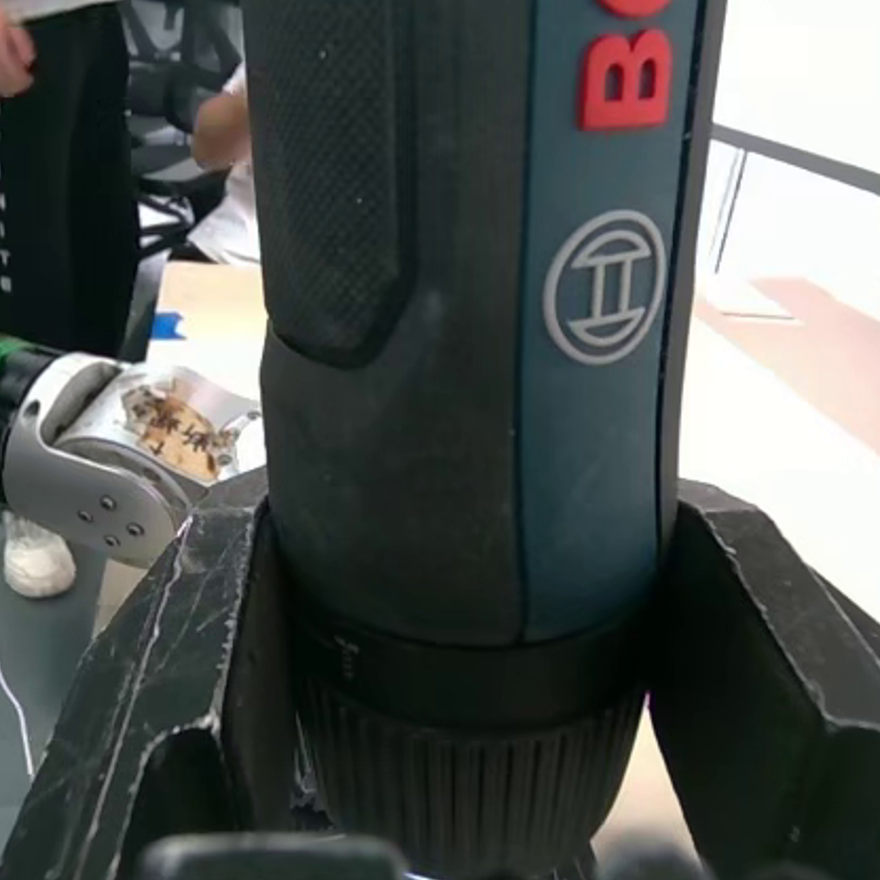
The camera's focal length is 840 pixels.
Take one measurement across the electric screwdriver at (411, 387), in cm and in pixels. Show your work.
True span ≈ 3.4 cm
Edge pixels: (263, 387), (680, 387)
Span in the image = 680 - 263 = 417 px
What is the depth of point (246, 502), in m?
0.078
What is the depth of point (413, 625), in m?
0.070
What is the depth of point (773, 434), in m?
0.450
